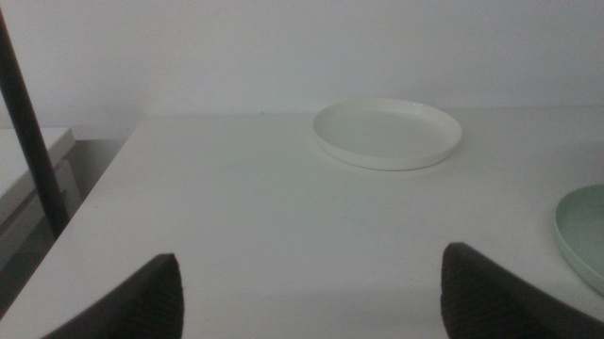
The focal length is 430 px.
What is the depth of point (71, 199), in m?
0.64
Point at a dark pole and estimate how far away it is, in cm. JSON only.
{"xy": [27, 122], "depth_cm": 39.8}
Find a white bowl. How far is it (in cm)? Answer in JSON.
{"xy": [387, 134], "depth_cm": 56.1}
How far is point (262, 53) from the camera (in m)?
0.59
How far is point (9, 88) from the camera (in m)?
0.37
